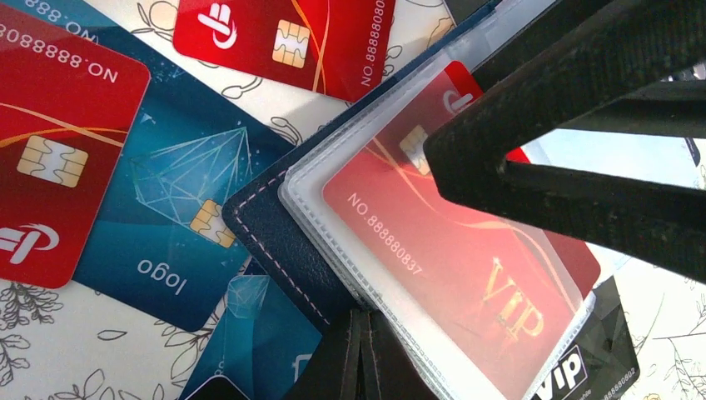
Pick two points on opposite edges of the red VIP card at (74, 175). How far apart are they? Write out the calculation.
Real span ≈ 5.1 cm
Edge pixels: (74, 36), (74, 268)
Apparent span = 268 - 36 = 232 px
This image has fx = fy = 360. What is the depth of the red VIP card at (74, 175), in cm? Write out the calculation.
Distance from the camera = focal length × real span / apparent span = 360 × 5.1 / 232 = 7.9 cm
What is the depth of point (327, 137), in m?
0.091
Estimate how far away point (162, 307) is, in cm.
8.6
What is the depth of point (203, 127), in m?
0.088
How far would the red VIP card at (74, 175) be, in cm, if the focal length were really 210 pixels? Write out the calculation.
Distance from the camera = focal length × real span / apparent span = 210 × 5.1 / 232 = 4.6 cm
